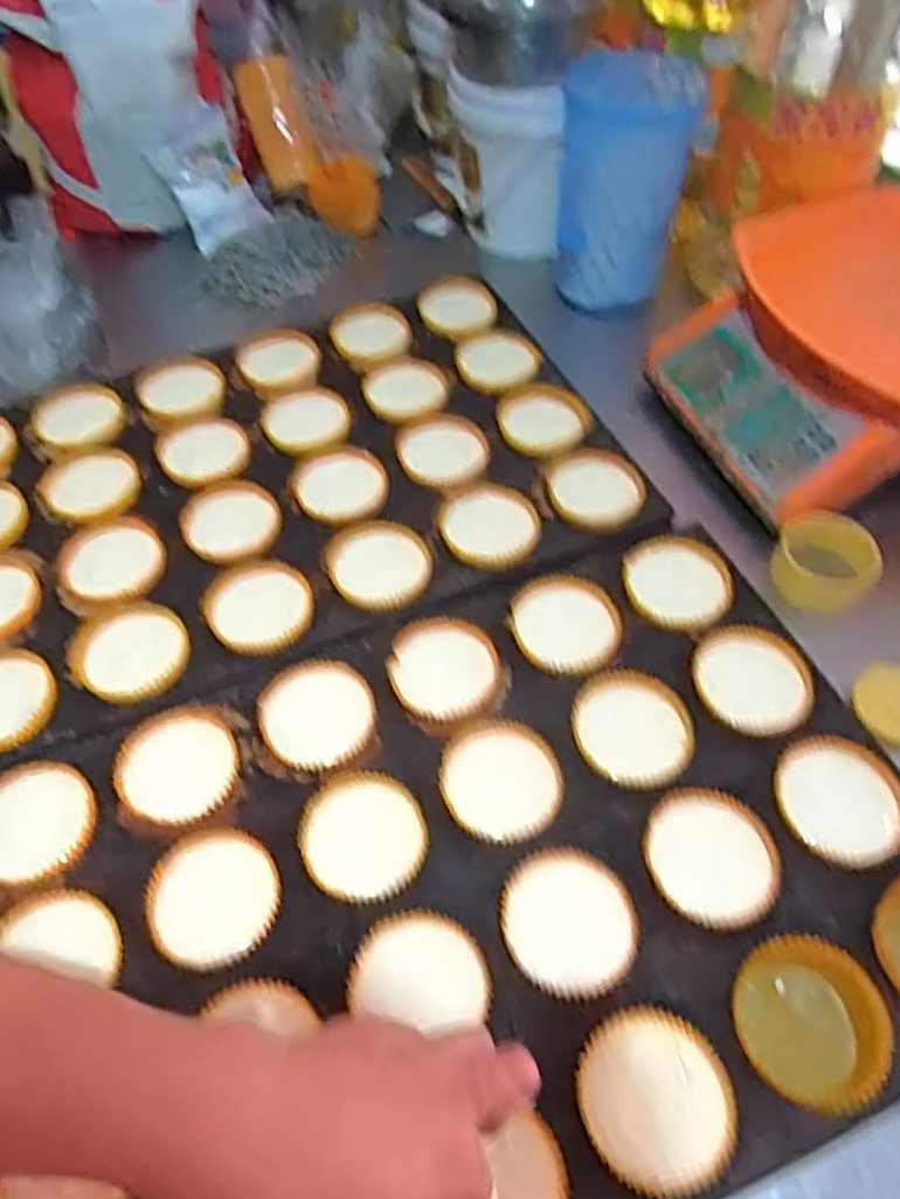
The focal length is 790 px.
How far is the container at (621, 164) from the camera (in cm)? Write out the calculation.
Endpoints: (635, 50), (624, 308)
True size ≈ 27.3 cm
Size in pixels = √((635 - 624)² + (308 - 50)²) = 258 px
Distance = focal length × true size / size in pixels = 790 × 27.3 / 258 = 83.6 cm
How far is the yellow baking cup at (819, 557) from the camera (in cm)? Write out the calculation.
Endpoints: (770, 562), (883, 562)
True size ≈ 8.9 cm
Size in pixels = 883 - 770 = 113 px
Distance = focal length × true size / size in pixels = 790 × 8.9 / 113 = 62.2 cm
